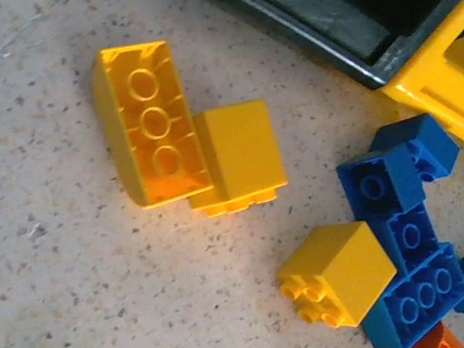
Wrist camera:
- the yellow block near 339,272 vs the small blue brick near 429,143 farther: The small blue brick
- width across the yellow block near 339,272: 5.1 cm
